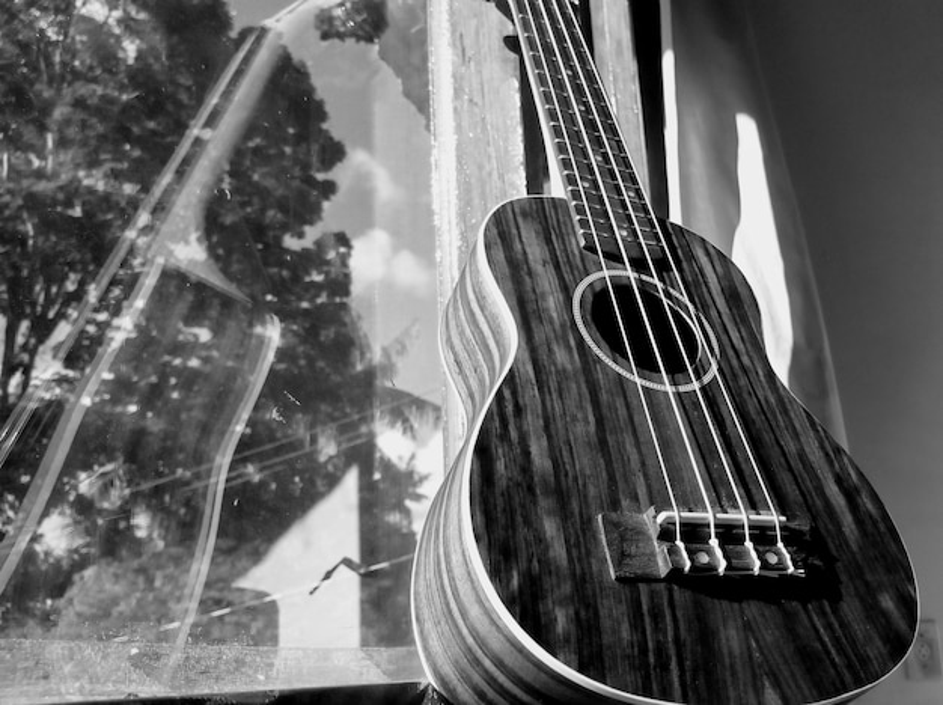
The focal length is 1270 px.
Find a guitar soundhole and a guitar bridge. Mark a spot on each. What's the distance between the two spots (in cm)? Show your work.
Guitar soundhole: at (645, 330), depth ≈ 52.4 cm
Guitar bridge: at (704, 544), depth ≈ 44.9 cm
Gap across the image ≈ 7.8 cm
Depth gap = 52.4 − 44.9 = 7.5 cm
Distance = √(gap across the image² + depth gap²) = √(7.8² + 7.5²) = 10.8 cm
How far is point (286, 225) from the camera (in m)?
0.675
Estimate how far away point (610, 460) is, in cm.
46.6
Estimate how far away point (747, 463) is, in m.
0.490
